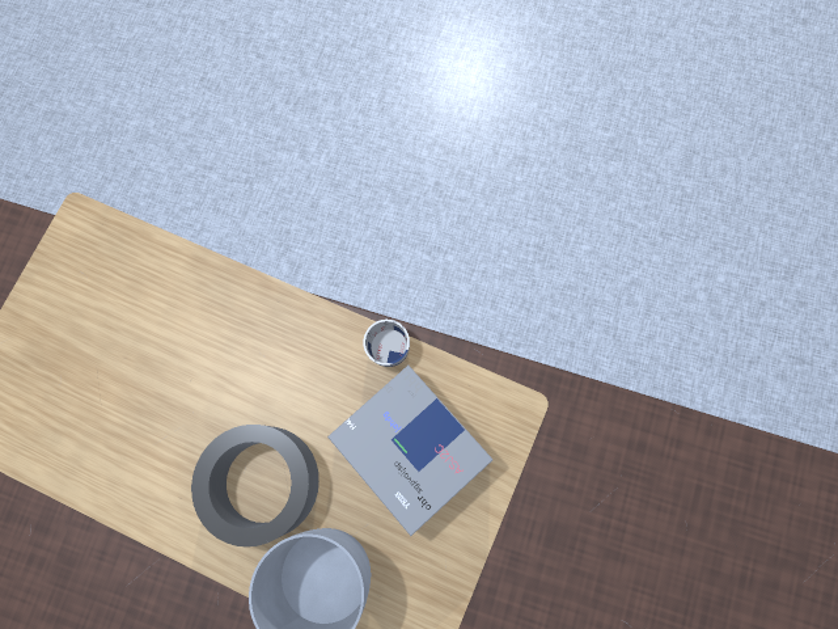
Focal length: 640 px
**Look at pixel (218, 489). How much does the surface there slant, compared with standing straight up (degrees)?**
approximately 0 deg

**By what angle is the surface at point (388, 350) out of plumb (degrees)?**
approximately 90 deg

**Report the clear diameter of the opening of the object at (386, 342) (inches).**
approximately 1.6 inches

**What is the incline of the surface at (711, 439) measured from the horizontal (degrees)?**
approximately 0 deg

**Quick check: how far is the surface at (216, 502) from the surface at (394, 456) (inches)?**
approximately 6.7 inches

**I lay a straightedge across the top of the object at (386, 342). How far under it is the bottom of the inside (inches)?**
approximately 1.2 inches

